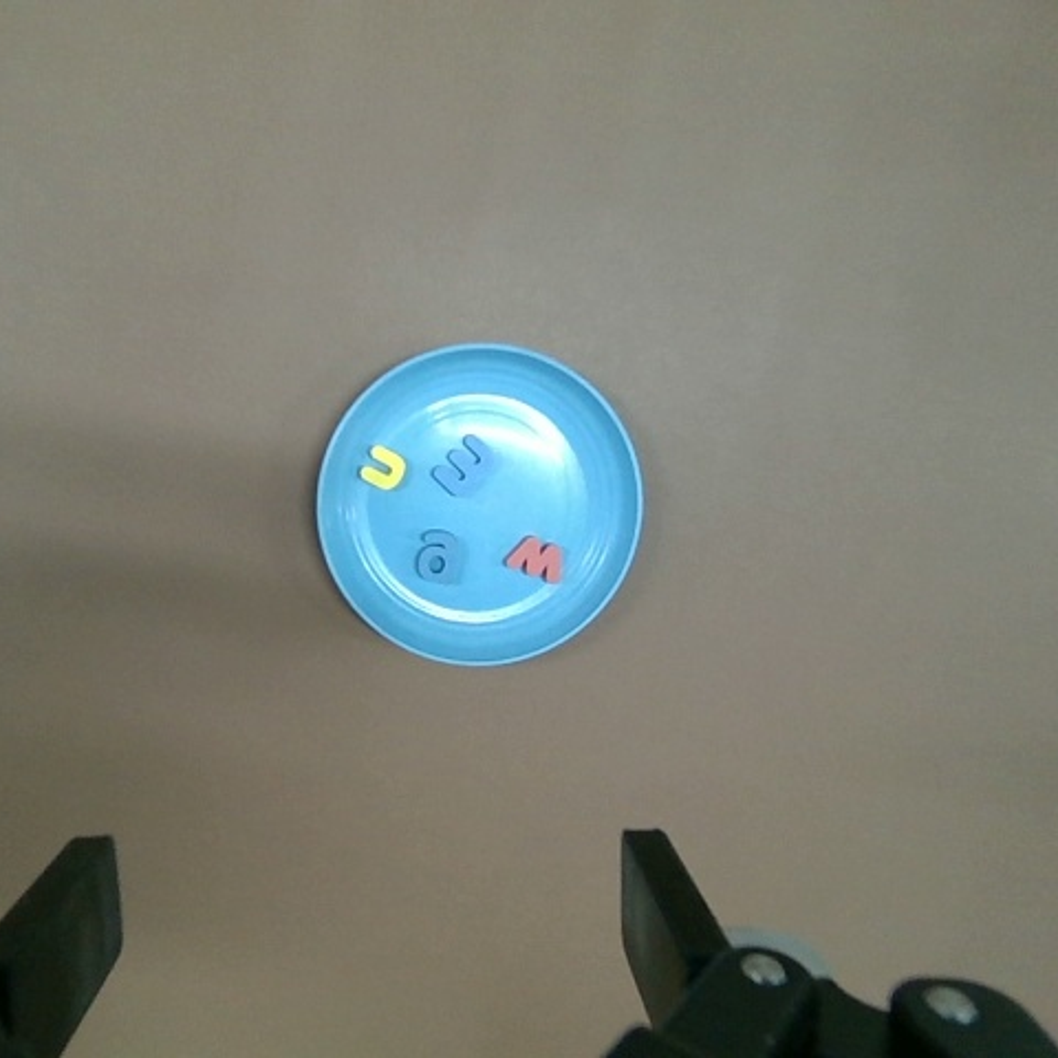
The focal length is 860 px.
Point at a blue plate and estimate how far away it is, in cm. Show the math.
Position in the image: (479, 501)
Opposite edges: (318, 504), (640, 504)
Apparent size = 640 - 318 = 322 px
Real size ~ 19.6 cm
Depth = focal length * real size / apparent size = 860 * 19.6 / 322 = 52.3 cm
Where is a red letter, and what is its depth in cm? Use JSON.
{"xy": [538, 560], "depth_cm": 53.9}
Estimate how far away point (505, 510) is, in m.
0.536
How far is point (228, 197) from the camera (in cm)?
50.8
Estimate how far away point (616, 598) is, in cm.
55.1
